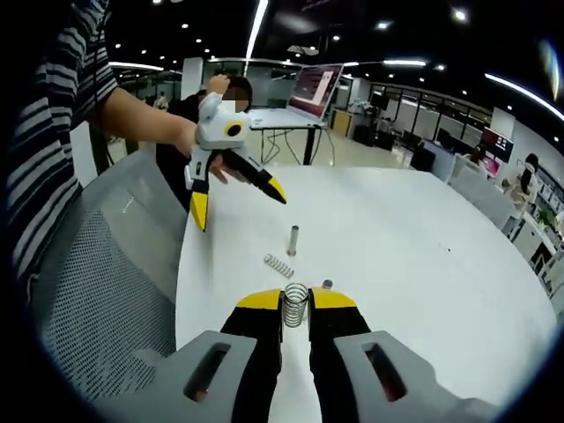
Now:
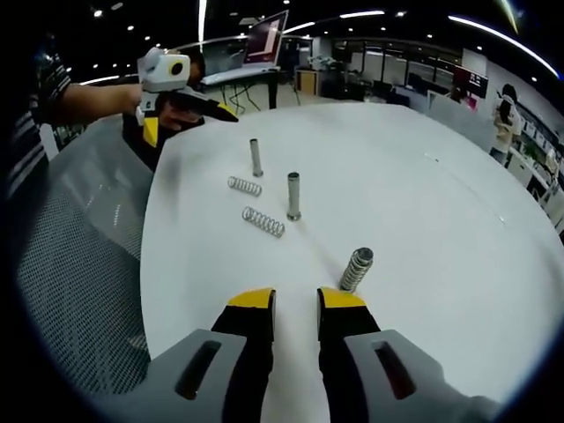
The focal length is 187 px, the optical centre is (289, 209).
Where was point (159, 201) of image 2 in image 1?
[195, 254]
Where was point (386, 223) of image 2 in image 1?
[387, 320]
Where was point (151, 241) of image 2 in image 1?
[186, 295]
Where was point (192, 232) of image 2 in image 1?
[228, 300]
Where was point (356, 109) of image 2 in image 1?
[386, 178]
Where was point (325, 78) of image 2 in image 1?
[359, 123]
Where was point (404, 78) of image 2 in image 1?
[434, 133]
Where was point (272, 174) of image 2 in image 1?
[303, 256]
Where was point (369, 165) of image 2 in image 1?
[387, 257]
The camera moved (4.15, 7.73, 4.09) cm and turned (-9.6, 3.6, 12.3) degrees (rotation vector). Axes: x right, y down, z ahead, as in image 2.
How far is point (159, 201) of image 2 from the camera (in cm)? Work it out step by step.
Same point in image 1: (195, 254)
Lens distortion: too large to triangulate
Depth by eye ≈ 24.7 cm
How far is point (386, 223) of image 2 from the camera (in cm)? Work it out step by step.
Same point in image 1: (387, 320)
Lens distortion: too large to triangulate
Depth by eye ≈ 20.6 cm
